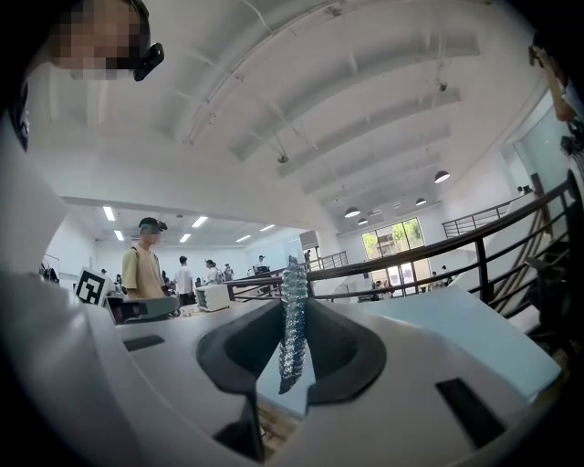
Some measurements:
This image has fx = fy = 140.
How far is point (273, 143) from me, looking through this camera? Around 8.5 ft.
How far is point (390, 306) from me, looking through this camera? Around 2.2 ft.
How far is point (378, 154) from me, looking through this camera? Around 11.6 ft.
How far is point (379, 234) from me, looking through this camera? Around 19.4 ft.
